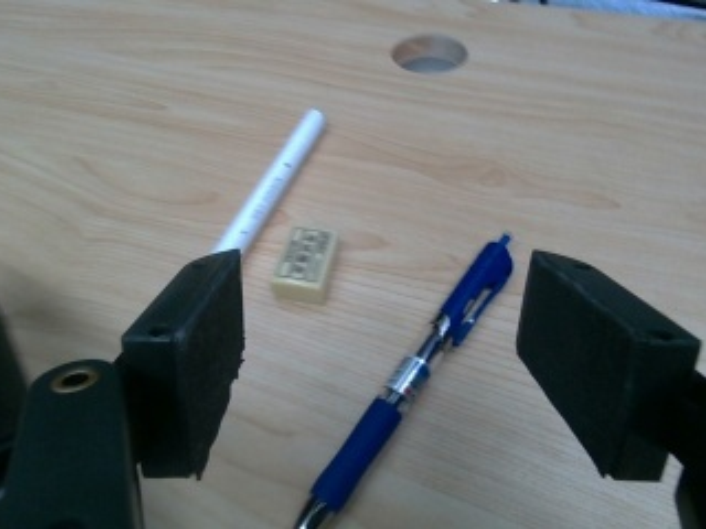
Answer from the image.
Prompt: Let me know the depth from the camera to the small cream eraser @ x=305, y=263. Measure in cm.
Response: 20.1 cm

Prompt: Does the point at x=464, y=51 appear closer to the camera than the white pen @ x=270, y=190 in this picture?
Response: No

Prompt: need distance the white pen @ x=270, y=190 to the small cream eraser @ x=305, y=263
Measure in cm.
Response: 5.1 cm

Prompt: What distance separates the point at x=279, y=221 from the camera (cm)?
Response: 23.3 cm

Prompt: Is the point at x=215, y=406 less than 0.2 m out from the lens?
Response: Yes

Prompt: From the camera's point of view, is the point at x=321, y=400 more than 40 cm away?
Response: No

